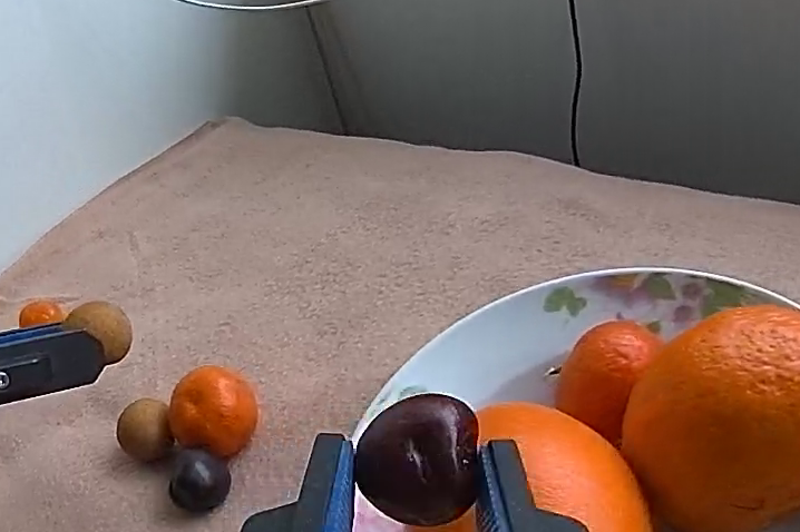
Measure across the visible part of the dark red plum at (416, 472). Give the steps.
True span ≈ 2.4 cm
Edge pixels: (415, 395), (417, 527)
Span in pixels = √((417 − 415)² + (527 − 395)²) = 132 px
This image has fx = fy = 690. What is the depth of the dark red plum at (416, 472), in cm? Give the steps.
Distance from the camera = focal length × true span ÷ span in pixels = 690 × 2.4 ÷ 132 = 12.5 cm
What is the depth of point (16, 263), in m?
0.431
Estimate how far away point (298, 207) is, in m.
0.403
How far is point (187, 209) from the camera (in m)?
0.438
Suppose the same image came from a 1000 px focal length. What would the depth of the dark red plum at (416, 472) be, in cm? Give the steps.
Distance from the camera = focal length × true span ÷ span in pixels = 1000 × 2.4 ÷ 132 = 18.2 cm
